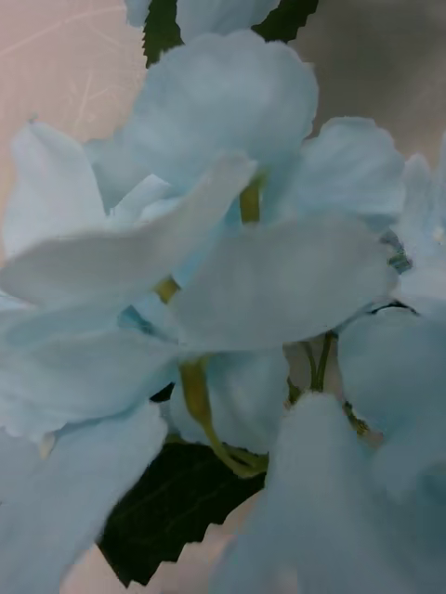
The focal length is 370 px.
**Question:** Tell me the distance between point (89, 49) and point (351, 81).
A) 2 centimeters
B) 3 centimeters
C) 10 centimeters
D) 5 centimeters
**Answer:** C

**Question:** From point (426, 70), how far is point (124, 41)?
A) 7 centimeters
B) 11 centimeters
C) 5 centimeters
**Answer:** B

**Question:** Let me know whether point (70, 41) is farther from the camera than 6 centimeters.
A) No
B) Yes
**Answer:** B

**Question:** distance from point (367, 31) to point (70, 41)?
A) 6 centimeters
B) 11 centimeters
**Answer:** B

